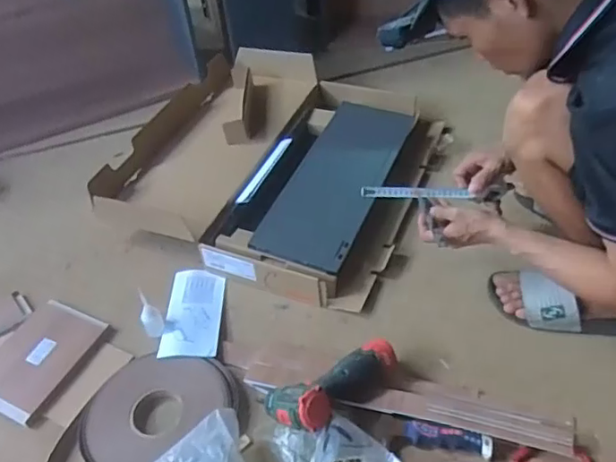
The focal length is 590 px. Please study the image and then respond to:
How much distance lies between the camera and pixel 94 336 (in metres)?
1.034

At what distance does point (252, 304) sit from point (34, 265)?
1.503ft

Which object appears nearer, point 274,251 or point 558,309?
point 558,309

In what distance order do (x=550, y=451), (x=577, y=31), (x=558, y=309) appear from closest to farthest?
(x=577, y=31) → (x=550, y=451) → (x=558, y=309)

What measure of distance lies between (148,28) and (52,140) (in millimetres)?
410

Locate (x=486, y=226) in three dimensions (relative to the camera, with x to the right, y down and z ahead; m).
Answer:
(0.277, -0.008, 0.926)

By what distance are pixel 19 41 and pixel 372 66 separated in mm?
966

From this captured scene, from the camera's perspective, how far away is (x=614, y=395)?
91.7cm

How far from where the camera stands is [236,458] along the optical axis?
0.833 m

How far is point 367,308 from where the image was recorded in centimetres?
105.5

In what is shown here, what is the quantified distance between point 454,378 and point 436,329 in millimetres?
91

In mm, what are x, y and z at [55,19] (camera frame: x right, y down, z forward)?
(-673, -565, 1555)

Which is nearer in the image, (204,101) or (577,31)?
(577,31)

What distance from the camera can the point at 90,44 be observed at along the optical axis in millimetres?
1607

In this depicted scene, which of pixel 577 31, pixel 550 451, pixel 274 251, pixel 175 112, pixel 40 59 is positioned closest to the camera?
pixel 577 31

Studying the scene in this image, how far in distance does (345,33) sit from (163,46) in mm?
521

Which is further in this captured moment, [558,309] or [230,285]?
[230,285]

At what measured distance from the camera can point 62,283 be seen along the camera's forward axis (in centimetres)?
115.4

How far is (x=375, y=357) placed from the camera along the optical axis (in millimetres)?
910

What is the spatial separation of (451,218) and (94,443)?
66.5 centimetres

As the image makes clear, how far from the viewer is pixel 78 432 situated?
910 millimetres

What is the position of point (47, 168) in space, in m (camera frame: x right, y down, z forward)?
(-0.598, -0.143, 1.334)

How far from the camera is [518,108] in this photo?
0.774m
